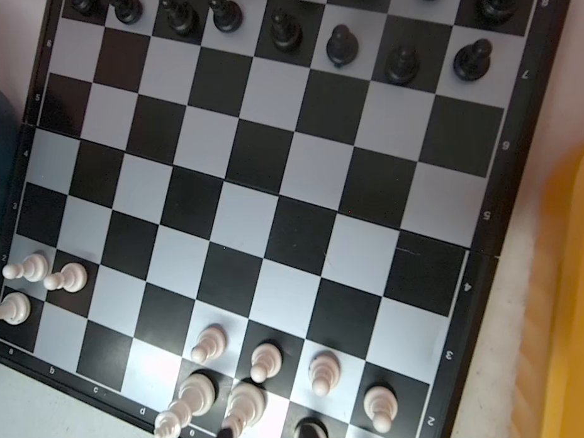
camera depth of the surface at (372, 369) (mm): 218
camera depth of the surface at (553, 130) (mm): 217
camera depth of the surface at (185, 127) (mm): 234
